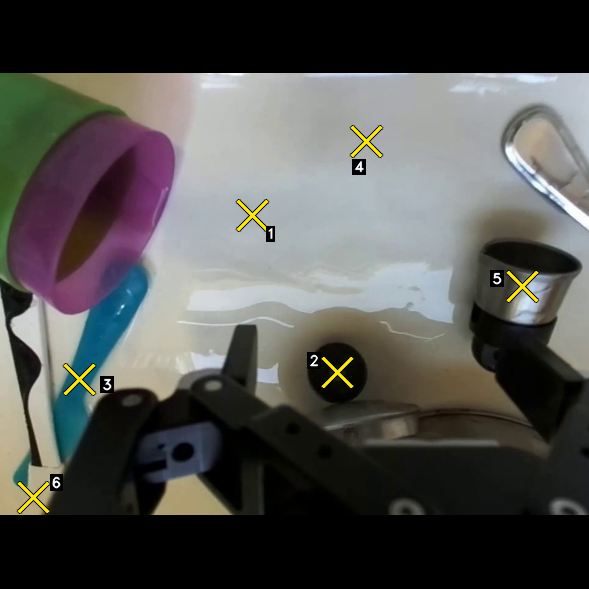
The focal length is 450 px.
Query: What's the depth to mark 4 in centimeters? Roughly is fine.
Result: 20
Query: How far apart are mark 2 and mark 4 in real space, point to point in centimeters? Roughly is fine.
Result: 12
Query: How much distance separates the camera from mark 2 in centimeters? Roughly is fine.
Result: 24
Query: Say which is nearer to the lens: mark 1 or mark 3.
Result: mark 1
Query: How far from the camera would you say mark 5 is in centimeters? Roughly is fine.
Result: 19
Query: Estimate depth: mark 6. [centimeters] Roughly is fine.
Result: 28
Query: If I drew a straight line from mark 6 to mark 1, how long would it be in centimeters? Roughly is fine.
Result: 23
